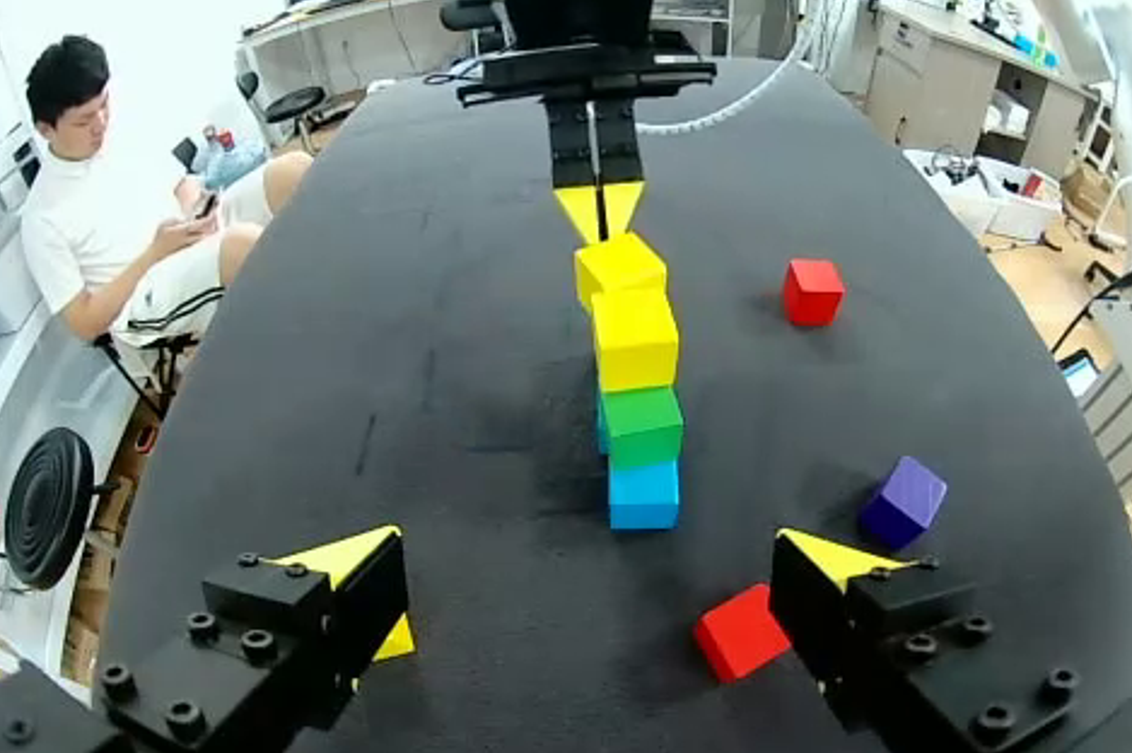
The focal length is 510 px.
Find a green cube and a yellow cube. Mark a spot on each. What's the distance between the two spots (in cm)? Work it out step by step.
Green cube: at (645, 423), depth ≈ 20.1 cm
Yellow cube: at (635, 329), depth ≈ 19.5 cm
Gap across the image ≈ 3.7 cm
Depth gap = 20.1 - 19.5 = 0.6 cm
Straight-line distance = √(gap across the image² + depth gap²) = √(3.7² + 0.6²) = 3.7 cm
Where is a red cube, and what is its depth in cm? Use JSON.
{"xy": [812, 290], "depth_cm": 28.8}
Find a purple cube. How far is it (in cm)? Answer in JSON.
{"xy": [908, 498], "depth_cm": 19.7}
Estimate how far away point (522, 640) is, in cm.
19.8
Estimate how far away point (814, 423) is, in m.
0.263
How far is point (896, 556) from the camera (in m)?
0.206
